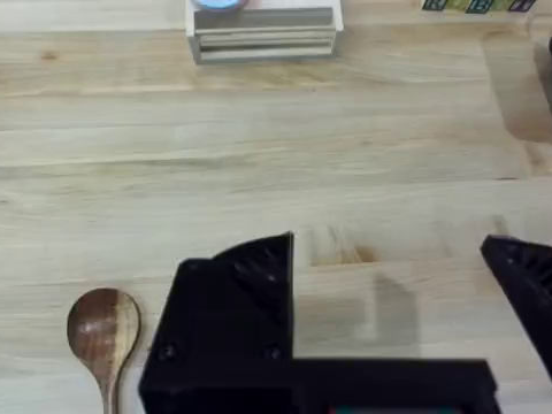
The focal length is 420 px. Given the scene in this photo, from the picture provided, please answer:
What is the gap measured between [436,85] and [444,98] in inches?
0.79

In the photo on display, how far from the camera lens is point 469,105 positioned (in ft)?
1.729

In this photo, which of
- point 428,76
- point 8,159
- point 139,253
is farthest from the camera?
point 428,76

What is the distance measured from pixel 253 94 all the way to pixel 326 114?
94 millimetres

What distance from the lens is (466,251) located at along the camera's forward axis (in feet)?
1.550

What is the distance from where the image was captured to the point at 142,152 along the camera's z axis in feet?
1.657

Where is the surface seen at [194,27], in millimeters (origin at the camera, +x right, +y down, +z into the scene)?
(-94, -211, 498)

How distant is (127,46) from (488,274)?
20.53 inches

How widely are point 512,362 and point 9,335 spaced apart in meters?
0.531

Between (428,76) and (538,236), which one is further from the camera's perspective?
(428,76)

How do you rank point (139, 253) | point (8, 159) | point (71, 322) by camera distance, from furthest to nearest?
point (8, 159)
point (139, 253)
point (71, 322)

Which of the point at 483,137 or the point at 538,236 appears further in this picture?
the point at 483,137

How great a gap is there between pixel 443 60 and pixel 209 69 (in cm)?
30.6

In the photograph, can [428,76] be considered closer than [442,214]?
No

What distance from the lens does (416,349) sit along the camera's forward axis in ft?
1.450

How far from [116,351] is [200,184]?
0.198 meters

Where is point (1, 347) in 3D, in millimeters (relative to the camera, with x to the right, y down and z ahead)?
(-280, 144, 441)

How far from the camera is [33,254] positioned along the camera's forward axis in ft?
1.540

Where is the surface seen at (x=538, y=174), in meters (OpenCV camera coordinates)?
(0.323, -0.040, 0.501)

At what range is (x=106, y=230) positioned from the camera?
478 millimetres

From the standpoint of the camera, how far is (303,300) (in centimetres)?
45.6

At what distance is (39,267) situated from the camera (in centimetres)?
46.5

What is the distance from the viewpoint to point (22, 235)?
1.559ft
